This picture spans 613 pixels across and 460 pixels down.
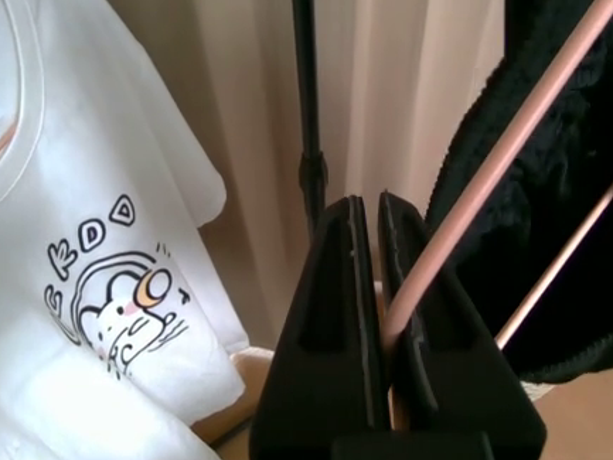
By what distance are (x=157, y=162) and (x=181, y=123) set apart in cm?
6.1

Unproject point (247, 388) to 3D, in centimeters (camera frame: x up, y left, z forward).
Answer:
(-40.9, 15.2, 120.0)

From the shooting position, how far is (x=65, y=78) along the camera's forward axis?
397mm

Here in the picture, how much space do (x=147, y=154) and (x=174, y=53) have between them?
130 millimetres

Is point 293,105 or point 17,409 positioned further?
point 293,105

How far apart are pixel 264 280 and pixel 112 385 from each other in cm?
54.3

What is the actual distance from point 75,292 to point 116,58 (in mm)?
230

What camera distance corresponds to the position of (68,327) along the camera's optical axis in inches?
17.24

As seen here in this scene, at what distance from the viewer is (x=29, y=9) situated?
0.358 metres

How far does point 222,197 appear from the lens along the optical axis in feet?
2.155

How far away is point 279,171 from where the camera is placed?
35.58 inches

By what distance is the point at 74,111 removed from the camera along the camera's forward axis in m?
0.408

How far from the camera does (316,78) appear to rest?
0.445 metres

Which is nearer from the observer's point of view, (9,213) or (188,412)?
(9,213)

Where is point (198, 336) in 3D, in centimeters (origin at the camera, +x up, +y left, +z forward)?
(-15.3, 15.4, 67.6)

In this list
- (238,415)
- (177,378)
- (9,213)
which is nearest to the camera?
(9,213)

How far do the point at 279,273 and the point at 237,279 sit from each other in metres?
0.153

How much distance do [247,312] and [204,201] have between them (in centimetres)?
48.8

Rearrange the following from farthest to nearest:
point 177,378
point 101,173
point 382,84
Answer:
point 382,84, point 177,378, point 101,173

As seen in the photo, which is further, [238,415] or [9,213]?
[238,415]

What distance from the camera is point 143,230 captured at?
50.9cm

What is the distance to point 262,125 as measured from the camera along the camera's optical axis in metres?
0.803

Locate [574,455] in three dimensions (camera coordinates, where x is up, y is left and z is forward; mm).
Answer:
(-538, -637, 1052)
